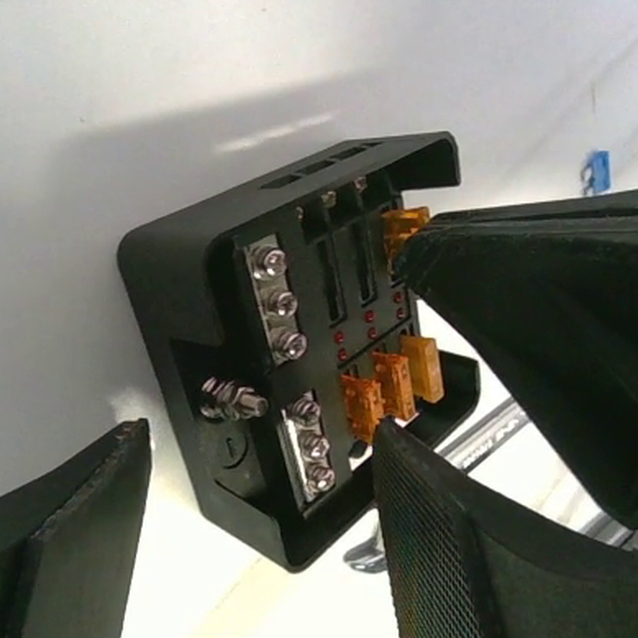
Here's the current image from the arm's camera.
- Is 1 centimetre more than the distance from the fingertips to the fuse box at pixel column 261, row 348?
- no
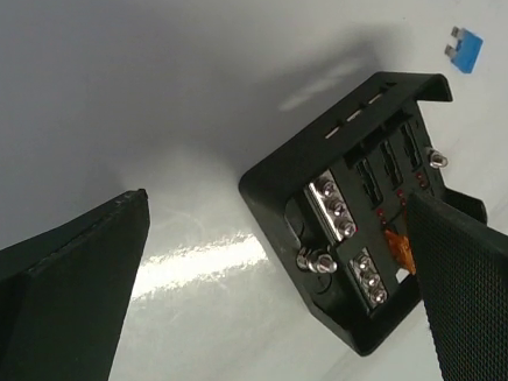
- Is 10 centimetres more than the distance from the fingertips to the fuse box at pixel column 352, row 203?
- yes
